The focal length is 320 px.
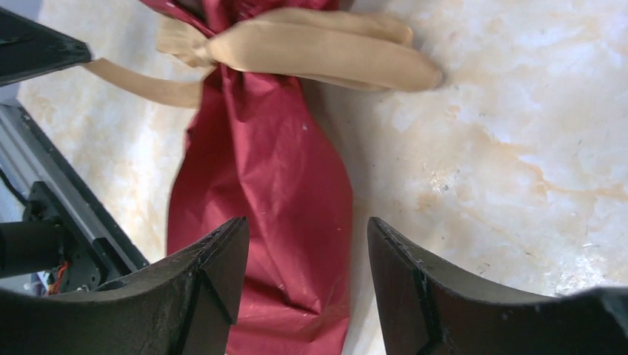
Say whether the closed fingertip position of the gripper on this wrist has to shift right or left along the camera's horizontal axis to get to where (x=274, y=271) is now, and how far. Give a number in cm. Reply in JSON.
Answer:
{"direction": "left", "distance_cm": 2.0}

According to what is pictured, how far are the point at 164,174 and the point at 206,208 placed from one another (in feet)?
0.460

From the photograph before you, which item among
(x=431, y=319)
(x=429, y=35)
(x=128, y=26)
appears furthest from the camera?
(x=128, y=26)

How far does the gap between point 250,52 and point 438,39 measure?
117 millimetres

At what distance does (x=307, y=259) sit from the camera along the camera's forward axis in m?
0.179

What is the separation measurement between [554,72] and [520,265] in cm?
10.6

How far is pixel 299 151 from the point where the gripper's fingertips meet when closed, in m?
0.047

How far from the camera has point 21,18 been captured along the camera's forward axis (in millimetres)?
222

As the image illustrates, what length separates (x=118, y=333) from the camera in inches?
2.04

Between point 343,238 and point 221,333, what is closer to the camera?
point 221,333

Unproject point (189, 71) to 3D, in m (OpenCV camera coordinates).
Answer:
(-0.119, -0.103, 0.303)

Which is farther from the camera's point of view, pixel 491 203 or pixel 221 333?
pixel 491 203

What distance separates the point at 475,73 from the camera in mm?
186

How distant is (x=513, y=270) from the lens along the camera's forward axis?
0.176 m

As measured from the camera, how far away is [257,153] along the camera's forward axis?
0.583 feet

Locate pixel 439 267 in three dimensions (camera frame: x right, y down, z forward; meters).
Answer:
(0.035, 0.024, 0.088)

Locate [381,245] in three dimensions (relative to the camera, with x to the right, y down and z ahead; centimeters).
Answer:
(2.5, 2.5, 12.0)

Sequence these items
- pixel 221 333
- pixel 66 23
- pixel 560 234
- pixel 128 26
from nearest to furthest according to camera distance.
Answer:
pixel 221 333 < pixel 560 234 < pixel 128 26 < pixel 66 23

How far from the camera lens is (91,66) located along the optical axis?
0.840 feet

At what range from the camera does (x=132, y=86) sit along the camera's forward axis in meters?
0.263

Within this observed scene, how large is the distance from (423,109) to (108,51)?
368mm

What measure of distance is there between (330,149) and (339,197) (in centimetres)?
2.9

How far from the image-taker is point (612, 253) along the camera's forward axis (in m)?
0.156

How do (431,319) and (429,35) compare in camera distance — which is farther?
(429,35)

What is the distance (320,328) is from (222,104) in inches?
6.00

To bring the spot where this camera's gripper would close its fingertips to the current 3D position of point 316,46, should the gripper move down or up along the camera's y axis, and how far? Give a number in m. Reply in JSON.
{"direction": "up", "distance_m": 0.088}

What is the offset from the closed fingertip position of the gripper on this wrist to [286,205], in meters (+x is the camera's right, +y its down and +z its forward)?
(-0.011, -0.006, 0.028)
